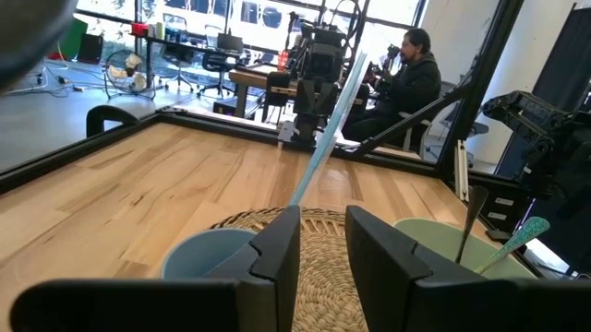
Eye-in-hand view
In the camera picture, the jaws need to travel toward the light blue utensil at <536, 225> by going down.
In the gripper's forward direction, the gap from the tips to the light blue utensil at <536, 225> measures 19.9 cm.
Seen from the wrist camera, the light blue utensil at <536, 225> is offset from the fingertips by 26.2 cm right.
